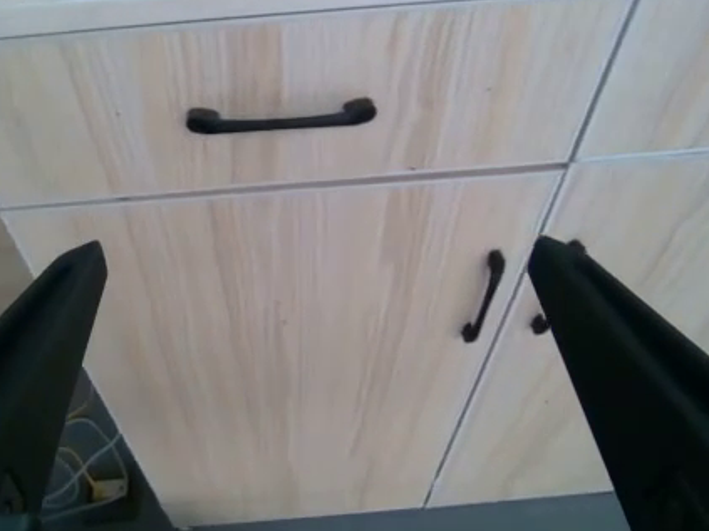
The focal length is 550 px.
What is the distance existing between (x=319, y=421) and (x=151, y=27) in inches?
24.39

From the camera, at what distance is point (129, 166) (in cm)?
40.9

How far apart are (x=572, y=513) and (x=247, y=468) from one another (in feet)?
1.980

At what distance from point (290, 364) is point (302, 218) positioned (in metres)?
0.263

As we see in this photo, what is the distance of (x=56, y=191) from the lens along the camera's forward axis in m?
0.412

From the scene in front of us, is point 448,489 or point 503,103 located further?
point 448,489

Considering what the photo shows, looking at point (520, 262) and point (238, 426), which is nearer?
point (520, 262)

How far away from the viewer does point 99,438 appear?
1.088 m

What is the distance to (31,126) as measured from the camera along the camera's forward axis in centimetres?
36.3

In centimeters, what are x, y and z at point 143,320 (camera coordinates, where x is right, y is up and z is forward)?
(-22.9, -6.0, 57.0)

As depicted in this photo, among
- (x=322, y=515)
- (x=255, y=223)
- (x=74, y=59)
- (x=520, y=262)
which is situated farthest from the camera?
(x=322, y=515)

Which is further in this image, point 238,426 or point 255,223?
point 238,426

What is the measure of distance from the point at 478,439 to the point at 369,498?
0.256 meters

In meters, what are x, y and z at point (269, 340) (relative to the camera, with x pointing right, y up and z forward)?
(-0.102, -0.090, 0.644)

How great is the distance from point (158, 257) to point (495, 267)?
0.336 metres

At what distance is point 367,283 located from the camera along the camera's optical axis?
590 mm

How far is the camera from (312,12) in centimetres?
35.1

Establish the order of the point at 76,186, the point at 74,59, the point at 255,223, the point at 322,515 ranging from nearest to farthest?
the point at 74,59
the point at 76,186
the point at 255,223
the point at 322,515

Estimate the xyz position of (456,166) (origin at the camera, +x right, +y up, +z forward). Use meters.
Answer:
(0.085, 0.084, 0.485)

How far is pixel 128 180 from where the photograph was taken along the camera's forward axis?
41.9 cm

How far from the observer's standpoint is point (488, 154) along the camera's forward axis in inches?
18.92

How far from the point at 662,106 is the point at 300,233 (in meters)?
0.319

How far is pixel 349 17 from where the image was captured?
0.359 metres
